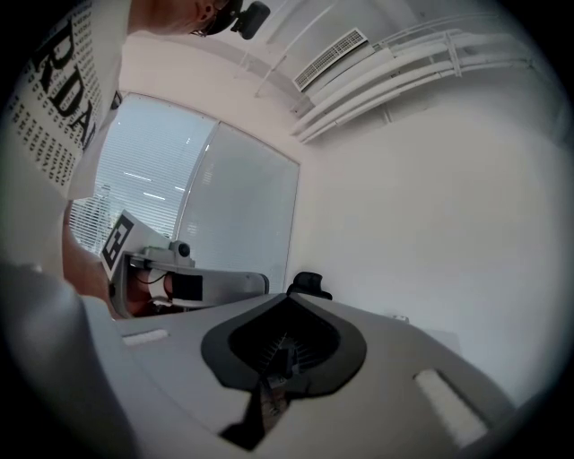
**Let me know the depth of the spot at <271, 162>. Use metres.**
about 1.48 m

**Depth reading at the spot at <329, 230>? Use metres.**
about 1.56 m

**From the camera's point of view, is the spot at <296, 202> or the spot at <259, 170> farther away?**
the spot at <296, 202>

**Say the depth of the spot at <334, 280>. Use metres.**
about 1.36 m

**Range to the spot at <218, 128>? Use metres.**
about 1.13 m

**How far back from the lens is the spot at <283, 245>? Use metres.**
about 1.54 m

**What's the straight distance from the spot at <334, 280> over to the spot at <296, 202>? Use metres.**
about 1.02 m

